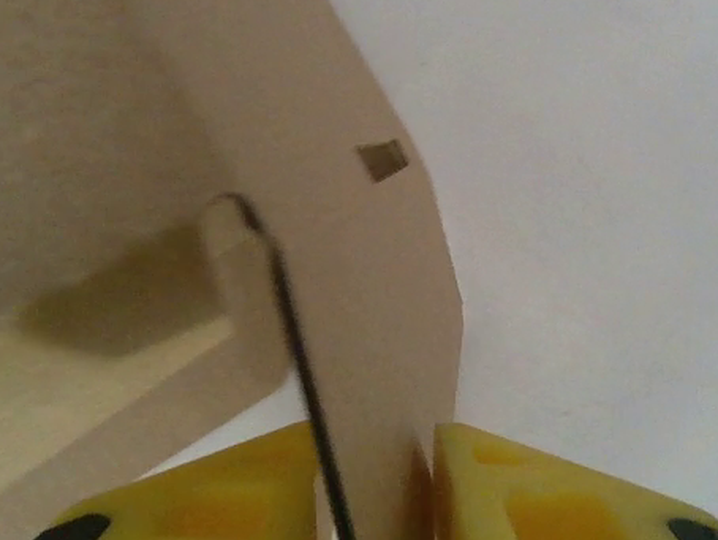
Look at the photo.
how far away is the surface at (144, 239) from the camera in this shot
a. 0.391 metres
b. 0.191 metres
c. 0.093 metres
b

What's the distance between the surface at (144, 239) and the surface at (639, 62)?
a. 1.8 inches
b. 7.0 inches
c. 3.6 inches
b

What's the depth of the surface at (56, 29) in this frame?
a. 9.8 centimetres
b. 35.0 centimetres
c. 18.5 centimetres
c

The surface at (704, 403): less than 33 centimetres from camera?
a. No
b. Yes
b

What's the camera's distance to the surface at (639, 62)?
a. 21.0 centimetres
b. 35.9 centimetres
a

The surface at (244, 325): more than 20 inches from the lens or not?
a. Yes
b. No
b

